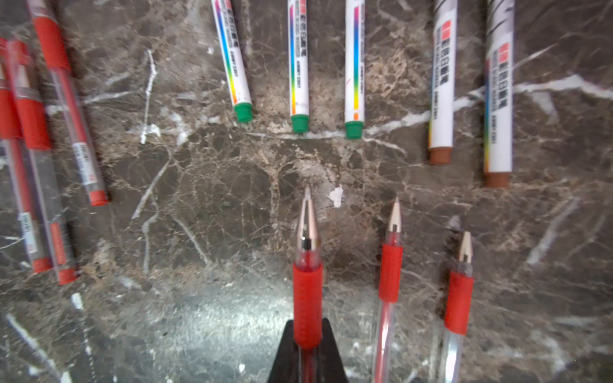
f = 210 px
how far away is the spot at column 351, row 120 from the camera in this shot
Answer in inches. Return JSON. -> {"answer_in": 4.6}
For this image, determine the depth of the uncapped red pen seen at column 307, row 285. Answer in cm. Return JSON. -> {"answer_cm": 6.8}
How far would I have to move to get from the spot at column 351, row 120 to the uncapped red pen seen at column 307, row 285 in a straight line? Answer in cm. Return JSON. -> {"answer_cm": 8.3}
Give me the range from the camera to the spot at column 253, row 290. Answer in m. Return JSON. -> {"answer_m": 0.135}
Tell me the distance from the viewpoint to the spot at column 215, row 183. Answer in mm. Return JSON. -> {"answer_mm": 135}
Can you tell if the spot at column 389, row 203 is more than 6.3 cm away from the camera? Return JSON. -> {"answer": true}
